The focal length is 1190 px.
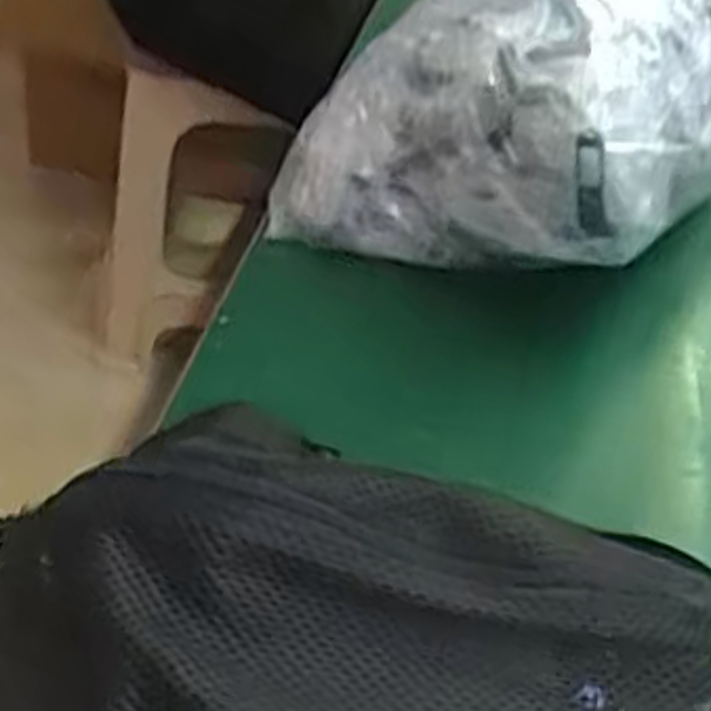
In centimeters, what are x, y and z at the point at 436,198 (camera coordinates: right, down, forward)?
(4.2, -8.1, 61.0)

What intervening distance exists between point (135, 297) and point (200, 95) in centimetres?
34.9

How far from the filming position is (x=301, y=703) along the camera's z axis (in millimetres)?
369

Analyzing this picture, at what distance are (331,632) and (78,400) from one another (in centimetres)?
134.7

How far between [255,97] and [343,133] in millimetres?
830

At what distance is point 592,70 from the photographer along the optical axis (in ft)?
1.781

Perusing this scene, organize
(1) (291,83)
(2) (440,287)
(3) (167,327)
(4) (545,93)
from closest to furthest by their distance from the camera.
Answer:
(4) (545,93) → (2) (440,287) → (1) (291,83) → (3) (167,327)

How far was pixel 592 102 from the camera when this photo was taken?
0.536m

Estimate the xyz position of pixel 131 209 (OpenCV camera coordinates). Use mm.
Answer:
(-304, -198, 1622)

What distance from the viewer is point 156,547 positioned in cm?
39.3

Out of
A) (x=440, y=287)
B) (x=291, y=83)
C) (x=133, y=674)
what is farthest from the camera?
(x=291, y=83)

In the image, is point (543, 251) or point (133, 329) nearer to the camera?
point (543, 251)

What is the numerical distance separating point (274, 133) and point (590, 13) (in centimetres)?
86.9

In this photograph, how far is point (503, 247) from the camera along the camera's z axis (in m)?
0.608

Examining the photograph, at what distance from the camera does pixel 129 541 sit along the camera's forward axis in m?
0.394

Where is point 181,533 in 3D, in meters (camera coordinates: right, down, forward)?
(-0.058, 0.059, 0.396)

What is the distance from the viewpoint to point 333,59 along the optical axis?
1391 mm

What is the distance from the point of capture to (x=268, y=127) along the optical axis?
1.421 m

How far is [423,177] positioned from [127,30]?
998mm

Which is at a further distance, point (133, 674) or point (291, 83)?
point (291, 83)

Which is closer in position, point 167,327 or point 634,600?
point 634,600

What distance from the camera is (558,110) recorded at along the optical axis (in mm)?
546

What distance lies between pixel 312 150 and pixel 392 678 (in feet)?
1.196
